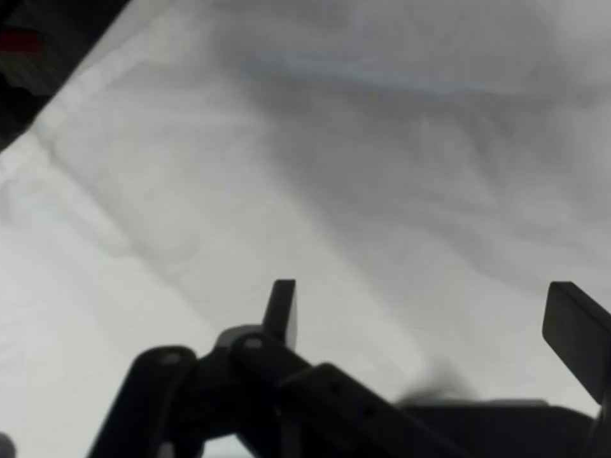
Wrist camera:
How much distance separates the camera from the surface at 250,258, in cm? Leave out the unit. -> 26
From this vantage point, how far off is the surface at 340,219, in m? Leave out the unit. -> 0.25
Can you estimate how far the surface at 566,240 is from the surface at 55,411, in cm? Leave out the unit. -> 34
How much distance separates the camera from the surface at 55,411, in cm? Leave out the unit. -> 33
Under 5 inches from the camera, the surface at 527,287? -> No.
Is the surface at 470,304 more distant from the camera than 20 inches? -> No.
